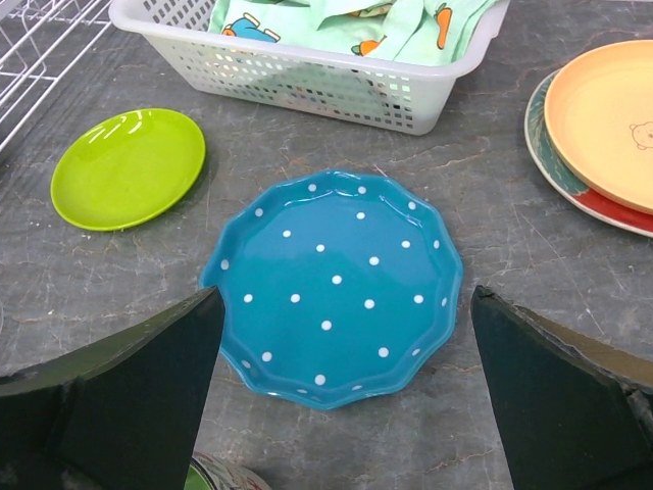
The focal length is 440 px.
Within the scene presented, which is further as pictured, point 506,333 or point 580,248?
point 580,248

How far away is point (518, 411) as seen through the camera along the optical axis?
105 millimetres

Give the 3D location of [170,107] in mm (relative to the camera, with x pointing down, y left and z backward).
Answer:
(-152, 171, -496)

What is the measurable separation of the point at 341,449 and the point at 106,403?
0.786ft

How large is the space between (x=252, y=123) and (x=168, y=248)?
16.0 centimetres

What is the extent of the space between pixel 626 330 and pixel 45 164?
0.556 metres

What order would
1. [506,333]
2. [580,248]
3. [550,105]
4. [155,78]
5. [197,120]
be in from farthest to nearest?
1. [155,78]
2. [197,120]
3. [550,105]
4. [580,248]
5. [506,333]

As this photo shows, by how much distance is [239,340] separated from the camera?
32.9cm

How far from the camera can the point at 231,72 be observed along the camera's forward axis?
42.8 cm

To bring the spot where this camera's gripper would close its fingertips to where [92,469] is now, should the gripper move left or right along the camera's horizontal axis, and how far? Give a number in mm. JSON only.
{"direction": "left", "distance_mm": 47}

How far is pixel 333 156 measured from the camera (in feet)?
1.392

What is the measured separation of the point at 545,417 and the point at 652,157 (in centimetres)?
36.6

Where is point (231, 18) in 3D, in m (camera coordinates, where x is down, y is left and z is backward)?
(-0.257, 0.108, -0.507)

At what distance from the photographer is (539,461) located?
0.094m

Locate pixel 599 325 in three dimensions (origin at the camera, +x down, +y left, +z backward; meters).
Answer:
(0.058, -0.197, -0.305)

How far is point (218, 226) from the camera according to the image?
40.1 cm

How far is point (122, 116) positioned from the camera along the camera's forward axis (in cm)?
46.8

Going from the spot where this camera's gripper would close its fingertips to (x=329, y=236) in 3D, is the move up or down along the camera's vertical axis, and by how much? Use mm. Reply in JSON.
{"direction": "up", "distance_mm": 24}

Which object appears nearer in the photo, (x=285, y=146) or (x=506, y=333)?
(x=506, y=333)

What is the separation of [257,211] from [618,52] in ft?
1.198

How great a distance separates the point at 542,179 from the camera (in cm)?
37.7

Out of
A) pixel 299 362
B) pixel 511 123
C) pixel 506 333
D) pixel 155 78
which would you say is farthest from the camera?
pixel 155 78

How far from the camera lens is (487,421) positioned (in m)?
0.284

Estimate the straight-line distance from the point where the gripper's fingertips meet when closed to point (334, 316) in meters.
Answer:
0.182

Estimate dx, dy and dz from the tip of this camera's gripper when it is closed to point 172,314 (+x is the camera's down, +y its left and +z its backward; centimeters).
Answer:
(0.1, 4.7, 3.3)

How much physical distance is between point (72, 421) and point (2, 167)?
521mm

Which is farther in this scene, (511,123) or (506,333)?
(511,123)
